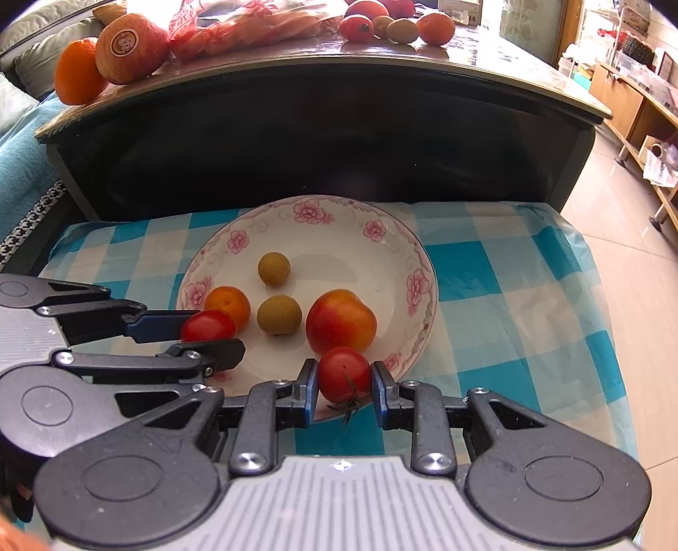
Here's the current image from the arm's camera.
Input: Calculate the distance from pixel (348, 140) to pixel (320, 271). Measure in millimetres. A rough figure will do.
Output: They're about 115 millimetres apart.
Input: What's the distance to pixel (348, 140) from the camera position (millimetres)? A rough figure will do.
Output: It's 248 millimetres away.
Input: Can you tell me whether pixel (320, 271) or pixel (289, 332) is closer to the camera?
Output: Looks like pixel (289, 332).
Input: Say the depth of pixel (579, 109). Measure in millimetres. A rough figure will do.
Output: Close to 169 millimetres.
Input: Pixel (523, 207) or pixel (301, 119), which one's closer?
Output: Should be pixel (301, 119).
